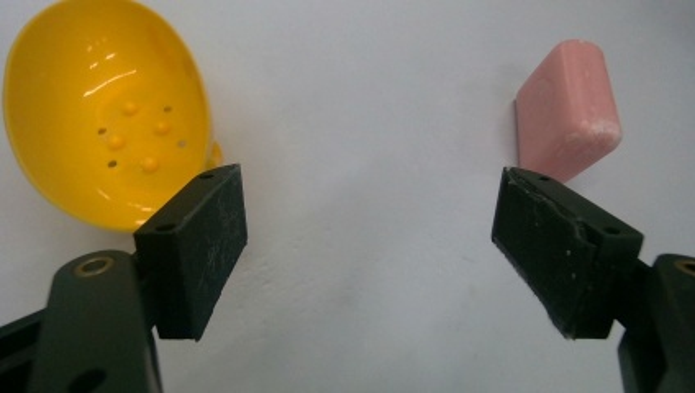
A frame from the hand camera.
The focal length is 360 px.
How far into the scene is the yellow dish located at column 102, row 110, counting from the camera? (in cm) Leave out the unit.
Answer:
17.7
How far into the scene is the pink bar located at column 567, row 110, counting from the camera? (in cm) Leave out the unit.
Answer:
18.8
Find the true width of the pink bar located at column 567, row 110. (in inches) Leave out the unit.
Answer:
2.2
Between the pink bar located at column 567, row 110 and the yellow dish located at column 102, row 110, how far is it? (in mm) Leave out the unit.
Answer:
240
